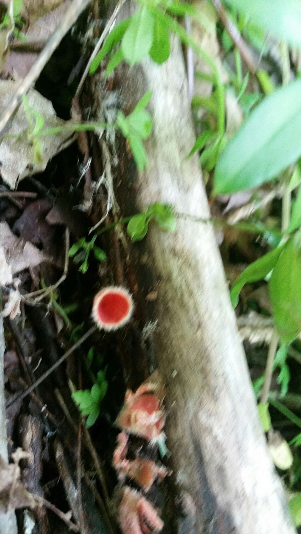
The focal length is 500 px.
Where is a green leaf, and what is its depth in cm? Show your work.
Position in the image: (255, 272)
Edges: (230, 296), (285, 243)
Apparent size = √((285 − 230)² + (296 − 243)²) = 76 px
Real size ≈ 1.8 cm
Distance = focal length × real size ÷ apparent size = 500 × 1.8 ÷ 76 = 11.8 cm
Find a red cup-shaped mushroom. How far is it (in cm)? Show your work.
Position in the image: (112, 307)
Edges: (102, 328), (122, 287)
Apparent size = √((122 − 102)² + (328 − 287)²) = 46 px
Real size ≈ 1.1 cm
Distance = focal length × real size ÷ apparent size = 500 × 1.1 ÷ 46 = 12.0 cm
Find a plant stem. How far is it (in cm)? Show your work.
Position in the image: (269, 366)
Edges: (263, 404), (275, 328)
Apparent size = √((275 − 263)² + (404 − 328)²) = 77 px
Real size ≈ 2.1 cm
Distance = focal length × real size ÷ apparent size = 500 × 2.1 ÷ 77 = 13.6 cm
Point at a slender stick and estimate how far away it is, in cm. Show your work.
Position in the image: (52, 367)
Edges: (6, 407), (95, 327)
Apparent size = √((95 − 6)² + (407 − 327)²) = 120 px
Real size ≈ 2.9 cm
Distance = focal length × real size ÷ apparent size = 500 × 2.9 ÷ 120 = 12.1 cm
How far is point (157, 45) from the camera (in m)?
0.11
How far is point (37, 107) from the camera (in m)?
0.12
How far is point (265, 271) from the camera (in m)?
0.11
